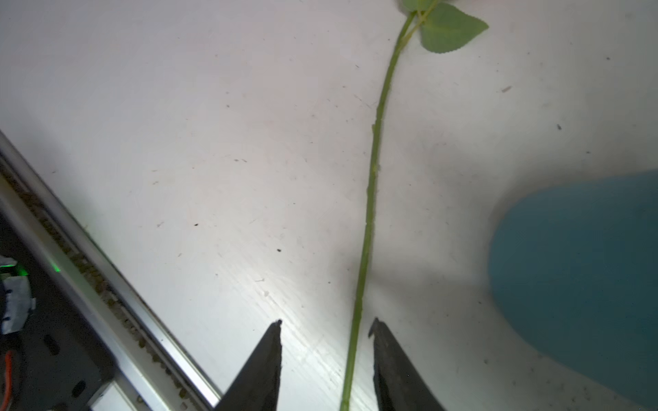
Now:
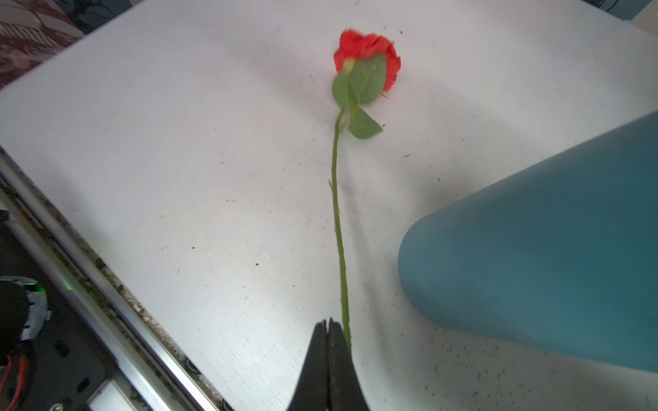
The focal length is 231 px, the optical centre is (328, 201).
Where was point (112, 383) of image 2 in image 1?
[114, 385]
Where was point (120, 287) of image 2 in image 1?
[116, 269]
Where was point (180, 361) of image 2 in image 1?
[191, 361]
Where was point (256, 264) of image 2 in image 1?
[278, 250]
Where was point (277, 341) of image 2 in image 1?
[308, 355]
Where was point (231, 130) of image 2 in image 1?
[238, 58]
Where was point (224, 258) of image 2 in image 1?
[236, 240]
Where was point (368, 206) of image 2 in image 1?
[441, 170]
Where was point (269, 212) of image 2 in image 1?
[295, 178]
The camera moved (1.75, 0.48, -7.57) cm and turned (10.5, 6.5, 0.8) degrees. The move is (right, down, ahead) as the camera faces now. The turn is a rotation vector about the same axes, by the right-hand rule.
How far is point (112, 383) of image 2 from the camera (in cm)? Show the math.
Match in image 1: (114, 385)
Lens distortion: small, but non-square pixels can throw off triangulation
Estimated depth: about 19.4 cm
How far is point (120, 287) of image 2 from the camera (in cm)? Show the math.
Match in image 1: (116, 269)
Lens distortion: small
Without the rotation = (116, 269) rotated by (-10.5, -6.5, -0.8) degrees = (41, 335)
Parallax in x = 41 - 120 = -79 px
Pixels from centre = 41 - 328 = -287 px
Depth = (focal length * move right - pixels from centre * move ahead) / parallax = (231 * 1.75 - (-287) * (-7.57)) / (-79) = (404.25 - 2172.59) / (-79) = -1768.34 / (-79) = 22.4 cm
